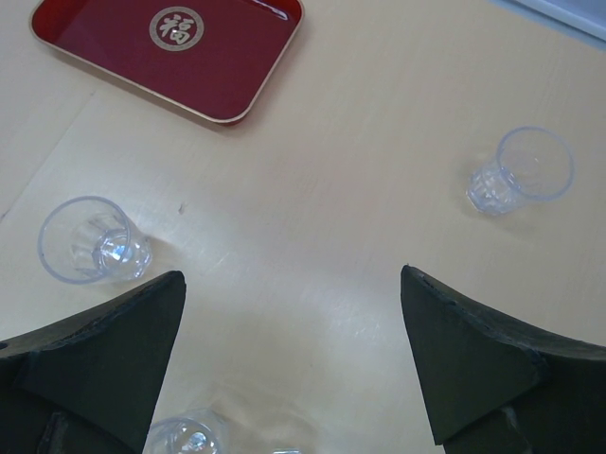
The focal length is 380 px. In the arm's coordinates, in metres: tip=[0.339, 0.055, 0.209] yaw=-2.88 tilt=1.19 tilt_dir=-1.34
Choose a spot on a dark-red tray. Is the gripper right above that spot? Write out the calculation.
Dark-red tray: at (227, 67)
Going straight down, the gripper lands at: (287, 316)
Gap right in the image ~ -0.061 m
Gap up in the image ~ 0.245 m
Image right, in the arm's axes = (cos(yaw), sin(yaw)) = (cos(-2.88), sin(-2.88)) = (-0.966, -0.259)
Image up, in the arm's axes = (-sin(yaw), cos(yaw)) = (0.259, -0.966)
Move = gap right * image right + gap up * image up = -0.061 * (-0.966, -0.259) + 0.245 * (0.259, -0.966) = (0.122, -0.221) m
New position = tip + move = (0.339, 0.055) + (0.122, -0.221) = (0.461, -0.166) m
Length of the move = sqrt(0.122**2 + (-0.221)**2) = 0.252 m
Lined up (within 0.02 m)? 0.252 >= 0.02, so no
